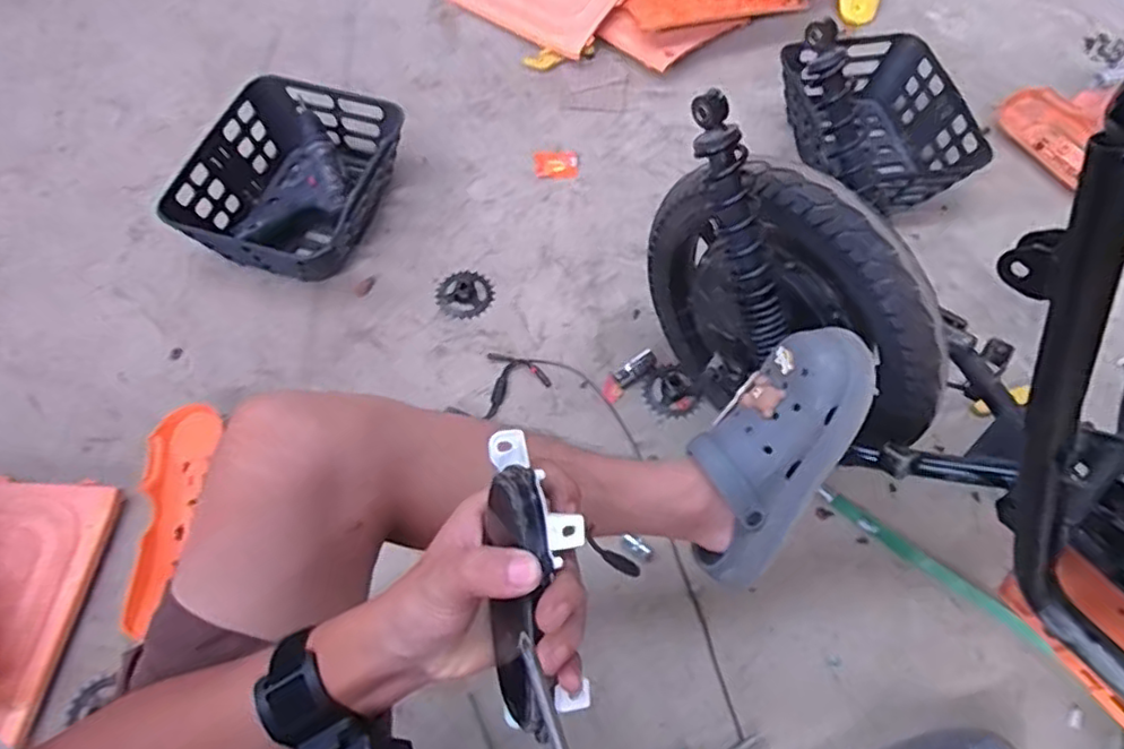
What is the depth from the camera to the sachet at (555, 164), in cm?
118.1
